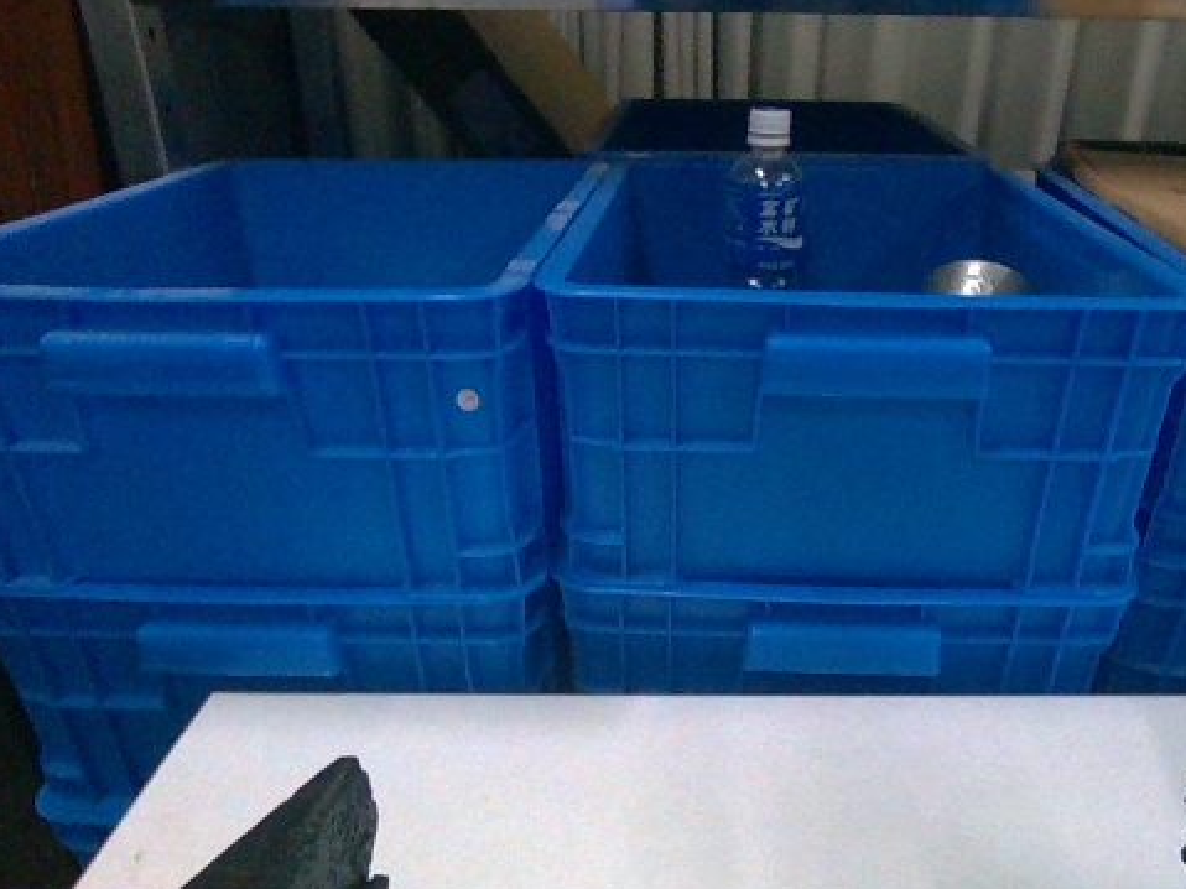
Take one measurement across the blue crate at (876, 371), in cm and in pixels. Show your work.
Real span ≈ 29.5 cm
Opposite edges: (560, 371), (1182, 371)
Apparent span = 1182 − 560 = 622 px
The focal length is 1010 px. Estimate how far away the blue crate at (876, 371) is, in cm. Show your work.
Depth = focal length × real span ÷ apparent span = 1010 × 29.5 ÷ 622 = 47.9 cm
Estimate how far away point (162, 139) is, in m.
0.800
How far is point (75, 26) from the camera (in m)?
0.784
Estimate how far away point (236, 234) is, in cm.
76.4
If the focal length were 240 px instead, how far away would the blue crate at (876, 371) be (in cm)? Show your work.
Depth = focal length × real span ÷ apparent span = 240 × 29.5 ÷ 622 = 11.4 cm
